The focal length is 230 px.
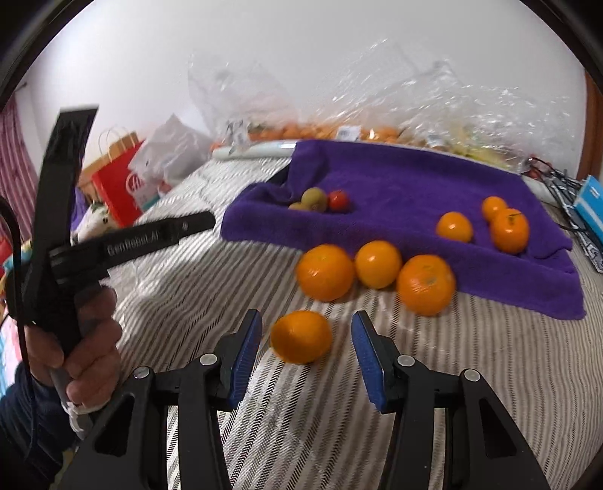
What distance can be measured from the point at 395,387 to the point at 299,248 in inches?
6.17

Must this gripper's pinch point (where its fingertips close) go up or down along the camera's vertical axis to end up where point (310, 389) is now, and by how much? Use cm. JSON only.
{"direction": "down", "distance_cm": 4.1}

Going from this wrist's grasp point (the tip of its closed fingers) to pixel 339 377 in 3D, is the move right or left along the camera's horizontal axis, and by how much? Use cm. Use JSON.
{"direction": "right", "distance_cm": 1.9}

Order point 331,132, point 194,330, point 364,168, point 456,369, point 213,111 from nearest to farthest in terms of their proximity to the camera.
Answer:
point 456,369, point 194,330, point 364,168, point 213,111, point 331,132

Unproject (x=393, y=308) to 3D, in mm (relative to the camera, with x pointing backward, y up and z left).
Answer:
(-155, -37, -62)

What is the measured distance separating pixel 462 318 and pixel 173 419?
8.35 inches

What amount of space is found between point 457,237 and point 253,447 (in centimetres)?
21.1

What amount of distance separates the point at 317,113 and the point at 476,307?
18.18 inches

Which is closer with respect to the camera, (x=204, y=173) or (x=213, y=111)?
(x=213, y=111)

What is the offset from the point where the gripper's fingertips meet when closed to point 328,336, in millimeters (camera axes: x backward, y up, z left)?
(0, -10, -12)

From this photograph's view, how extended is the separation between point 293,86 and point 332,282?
46.6 cm

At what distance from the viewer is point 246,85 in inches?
11.69

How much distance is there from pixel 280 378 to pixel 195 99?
425 millimetres

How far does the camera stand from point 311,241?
19.8 cm

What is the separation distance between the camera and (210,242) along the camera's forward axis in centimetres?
24.1

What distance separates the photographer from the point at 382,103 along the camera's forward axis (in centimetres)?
35.4

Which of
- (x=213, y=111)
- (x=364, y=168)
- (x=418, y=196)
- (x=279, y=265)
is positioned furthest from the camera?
(x=213, y=111)

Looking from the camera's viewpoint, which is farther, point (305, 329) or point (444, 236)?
point (444, 236)

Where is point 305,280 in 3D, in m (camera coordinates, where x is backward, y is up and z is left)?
(-0.157, -0.017, 0.001)

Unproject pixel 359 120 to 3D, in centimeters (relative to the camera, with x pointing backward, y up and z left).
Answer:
(-38.7, 26.5, -10.3)

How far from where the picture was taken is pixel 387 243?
0.524 feet

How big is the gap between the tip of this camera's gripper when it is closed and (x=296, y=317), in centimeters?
0.7

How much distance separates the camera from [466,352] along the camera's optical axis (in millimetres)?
118

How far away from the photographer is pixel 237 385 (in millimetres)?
69

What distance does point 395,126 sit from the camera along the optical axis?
366mm

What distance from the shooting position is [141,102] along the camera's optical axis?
0.519m

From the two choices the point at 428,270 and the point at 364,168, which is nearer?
the point at 428,270
